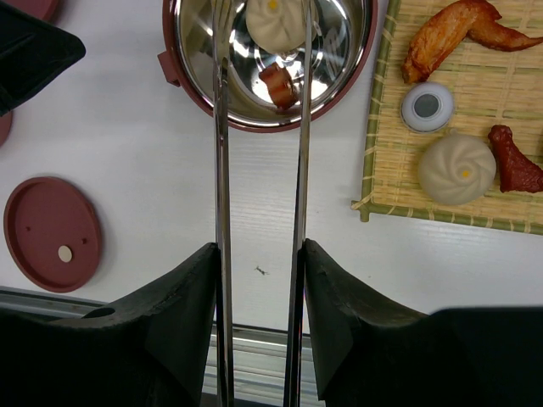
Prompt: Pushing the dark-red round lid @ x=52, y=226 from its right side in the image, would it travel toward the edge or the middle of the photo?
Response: the edge

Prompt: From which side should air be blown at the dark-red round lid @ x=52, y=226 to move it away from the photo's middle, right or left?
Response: right

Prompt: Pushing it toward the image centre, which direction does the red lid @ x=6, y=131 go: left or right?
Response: right

